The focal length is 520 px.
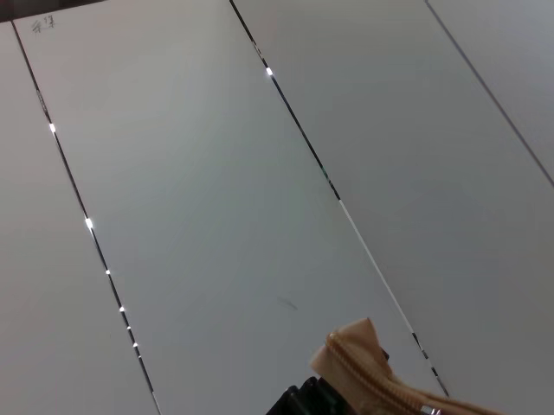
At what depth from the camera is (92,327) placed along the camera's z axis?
29.63 inches

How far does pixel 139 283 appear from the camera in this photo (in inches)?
31.16

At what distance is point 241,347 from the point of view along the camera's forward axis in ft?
2.560

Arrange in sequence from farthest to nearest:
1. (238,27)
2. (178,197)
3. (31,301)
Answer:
1. (238,27)
2. (178,197)
3. (31,301)

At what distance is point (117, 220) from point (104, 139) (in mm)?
150

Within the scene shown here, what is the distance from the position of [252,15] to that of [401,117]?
1.161 ft

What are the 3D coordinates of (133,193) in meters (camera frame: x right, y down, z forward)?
(-0.241, -0.025, 0.851)

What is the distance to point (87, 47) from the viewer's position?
957 millimetres

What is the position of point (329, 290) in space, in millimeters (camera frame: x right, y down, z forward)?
(74, 132, 839)

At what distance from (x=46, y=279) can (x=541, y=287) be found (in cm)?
78.3

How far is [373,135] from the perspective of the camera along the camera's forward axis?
92.8 cm

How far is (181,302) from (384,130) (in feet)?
1.517

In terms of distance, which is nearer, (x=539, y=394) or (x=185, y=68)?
(x=539, y=394)

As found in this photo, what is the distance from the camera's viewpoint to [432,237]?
35.02 inches

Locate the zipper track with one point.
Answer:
[360,370]

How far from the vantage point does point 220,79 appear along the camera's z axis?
972 millimetres

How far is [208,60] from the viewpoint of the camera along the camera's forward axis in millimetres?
985
